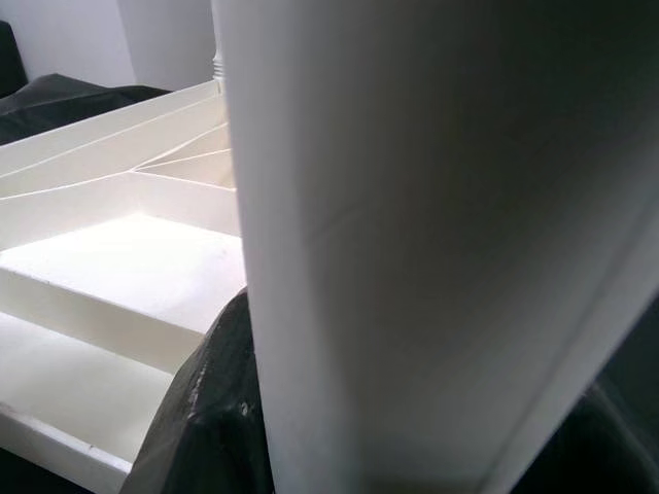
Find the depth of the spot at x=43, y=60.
825 mm
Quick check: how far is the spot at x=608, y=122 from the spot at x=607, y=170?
5 mm
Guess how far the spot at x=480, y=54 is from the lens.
41 mm
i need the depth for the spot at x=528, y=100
43 mm
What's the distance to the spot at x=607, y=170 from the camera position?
46 mm
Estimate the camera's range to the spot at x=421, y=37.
41 mm
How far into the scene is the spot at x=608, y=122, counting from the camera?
43 mm
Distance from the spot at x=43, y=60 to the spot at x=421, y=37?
1032 mm
